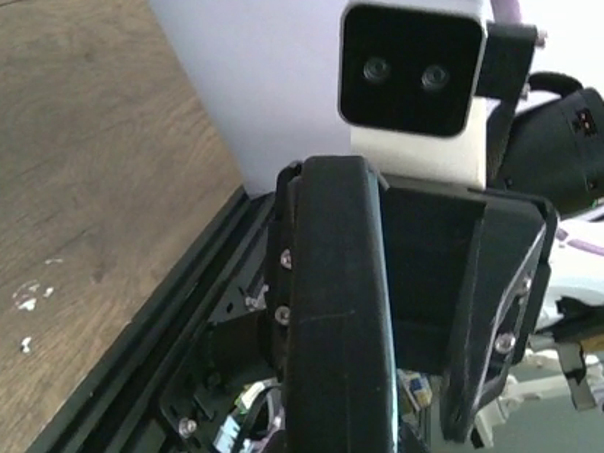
Which is at a greater distance from the camera, the spot at (125, 257) or the spot at (313, 184)?
Answer: spot at (125, 257)
How far away does the spot at (278, 61) sit from the point where this was shot? (in metres) Just the number.
Answer: 0.717
Please tell me the depth of the spot at (69, 160) as seen from the camera. (in metres) Just the number.
Answer: 0.464
Is the spot at (89, 10) more in the foreground than the spot at (57, 278)?
Answer: nope
Work out how far the spot at (149, 207) is from the camera's viewpoint. (in metres) Just the number.
Answer: 0.538
